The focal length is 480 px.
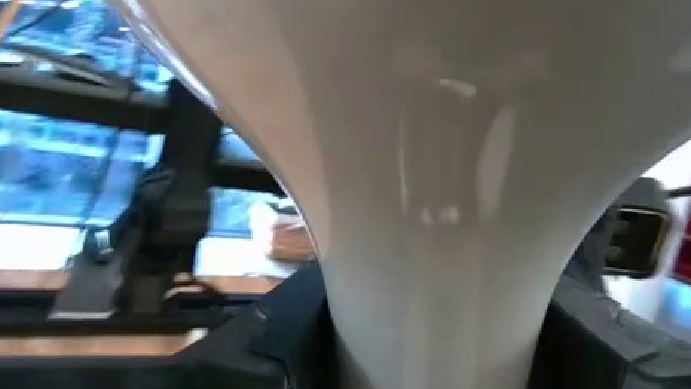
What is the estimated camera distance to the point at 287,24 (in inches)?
2.07

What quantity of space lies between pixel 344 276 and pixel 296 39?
3.3 cm

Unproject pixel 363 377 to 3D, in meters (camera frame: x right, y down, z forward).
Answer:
(0.003, 0.027, 0.071)

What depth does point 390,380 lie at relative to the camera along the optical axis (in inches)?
2.70

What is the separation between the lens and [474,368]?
6.6 cm

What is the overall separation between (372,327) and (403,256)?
12 millimetres

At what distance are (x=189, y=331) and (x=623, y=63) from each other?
56.1cm

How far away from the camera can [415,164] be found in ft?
0.186

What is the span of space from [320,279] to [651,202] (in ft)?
0.800

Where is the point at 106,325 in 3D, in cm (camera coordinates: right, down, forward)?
(-24.7, 13.6, 51.3)

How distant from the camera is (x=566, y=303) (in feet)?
0.241

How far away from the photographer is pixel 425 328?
6.4 centimetres

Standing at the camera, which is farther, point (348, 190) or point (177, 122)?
point (177, 122)

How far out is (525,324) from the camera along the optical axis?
0.067 metres

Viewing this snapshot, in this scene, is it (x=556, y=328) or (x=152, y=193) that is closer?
(x=556, y=328)

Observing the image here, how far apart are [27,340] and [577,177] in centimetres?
56.9

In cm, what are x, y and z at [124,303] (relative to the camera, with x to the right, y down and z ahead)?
(-23.1, 11.4, 51.8)

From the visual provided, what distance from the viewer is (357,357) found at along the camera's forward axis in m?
0.071

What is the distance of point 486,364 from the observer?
66 millimetres

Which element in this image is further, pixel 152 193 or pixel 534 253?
pixel 152 193

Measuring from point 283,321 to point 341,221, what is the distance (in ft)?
0.059
